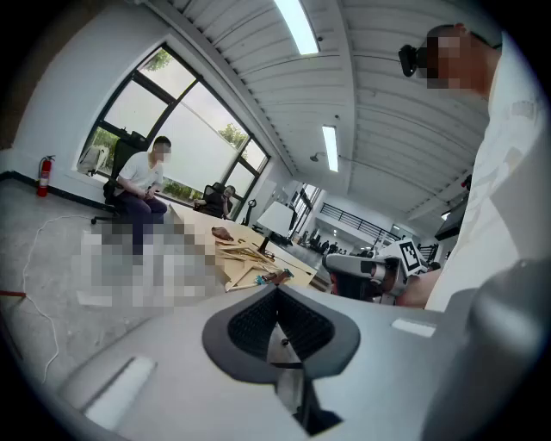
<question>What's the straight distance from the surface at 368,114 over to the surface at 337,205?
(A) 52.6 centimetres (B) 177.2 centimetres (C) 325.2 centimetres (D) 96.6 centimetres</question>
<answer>C</answer>
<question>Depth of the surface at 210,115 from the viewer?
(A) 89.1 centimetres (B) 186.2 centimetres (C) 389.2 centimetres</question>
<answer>B</answer>
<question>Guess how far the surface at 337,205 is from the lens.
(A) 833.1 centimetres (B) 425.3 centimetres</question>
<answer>B</answer>
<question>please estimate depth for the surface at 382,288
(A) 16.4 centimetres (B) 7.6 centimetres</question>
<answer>A</answer>
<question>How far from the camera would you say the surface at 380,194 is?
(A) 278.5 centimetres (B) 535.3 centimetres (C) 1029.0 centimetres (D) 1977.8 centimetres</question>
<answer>A</answer>
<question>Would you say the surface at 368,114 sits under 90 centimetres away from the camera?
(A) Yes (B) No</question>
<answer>B</answer>
